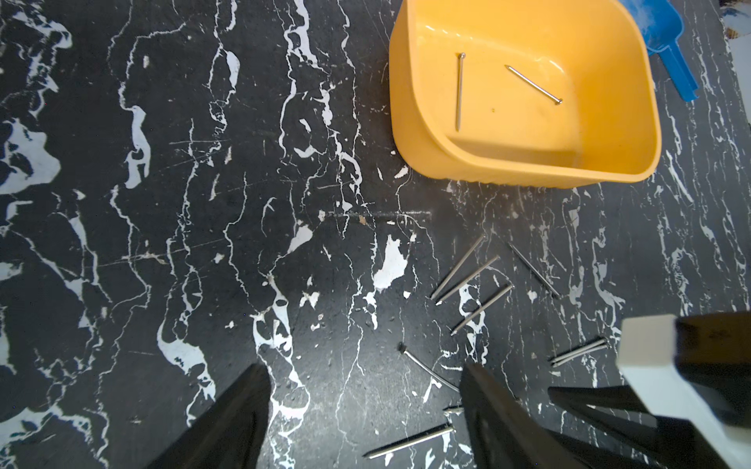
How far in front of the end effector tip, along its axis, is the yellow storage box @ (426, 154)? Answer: 0.121 meters.
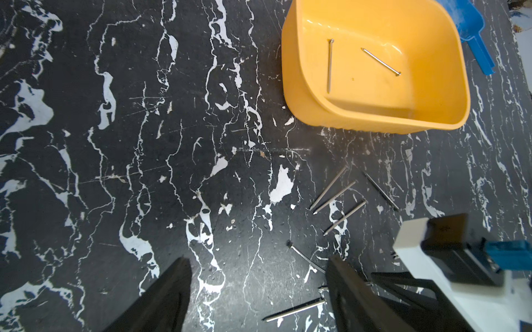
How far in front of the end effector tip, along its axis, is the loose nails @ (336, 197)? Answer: 0.122 meters.
